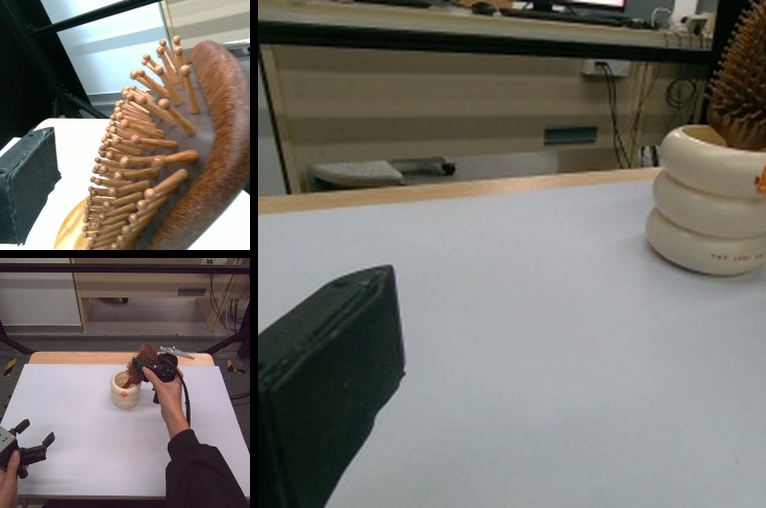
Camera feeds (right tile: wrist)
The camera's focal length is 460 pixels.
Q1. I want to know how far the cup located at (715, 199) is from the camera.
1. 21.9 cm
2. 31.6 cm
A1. 2.

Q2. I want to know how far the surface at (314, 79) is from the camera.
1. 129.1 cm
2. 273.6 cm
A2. 1.

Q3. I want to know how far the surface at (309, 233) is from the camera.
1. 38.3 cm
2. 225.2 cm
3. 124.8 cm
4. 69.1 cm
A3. 1.

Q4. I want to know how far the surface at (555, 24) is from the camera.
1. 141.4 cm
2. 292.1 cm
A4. 1.

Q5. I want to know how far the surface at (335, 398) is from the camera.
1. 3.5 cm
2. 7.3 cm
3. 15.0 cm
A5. 2.

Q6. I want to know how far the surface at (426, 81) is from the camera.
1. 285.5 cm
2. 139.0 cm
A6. 2.

